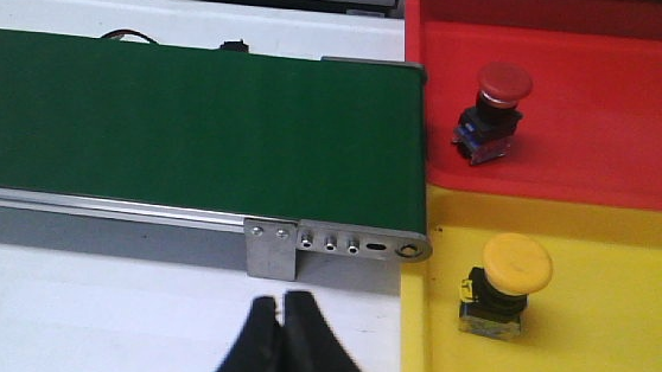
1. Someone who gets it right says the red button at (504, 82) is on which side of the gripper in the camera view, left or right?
Right
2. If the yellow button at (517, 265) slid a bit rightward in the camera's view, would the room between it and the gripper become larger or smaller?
Larger
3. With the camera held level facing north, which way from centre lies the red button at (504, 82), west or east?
East
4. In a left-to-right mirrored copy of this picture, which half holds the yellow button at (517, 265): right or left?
Left
